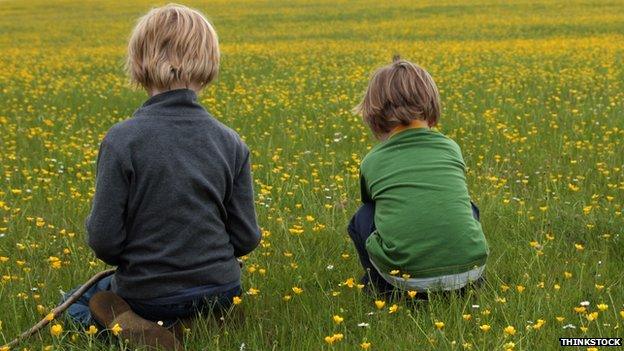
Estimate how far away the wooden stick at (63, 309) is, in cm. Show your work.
Opposite edges: (2, 350), (111, 268)
Physical span ≈ 48.1 cm
Span in the image = √((111 − 2)² + (350 − 268)²) = 136 px
Focal length ≈ 1650 px
Distance from the camera = focal length × physical span / span in the image = 1650 × 48.1 / 136 = 583.6 cm
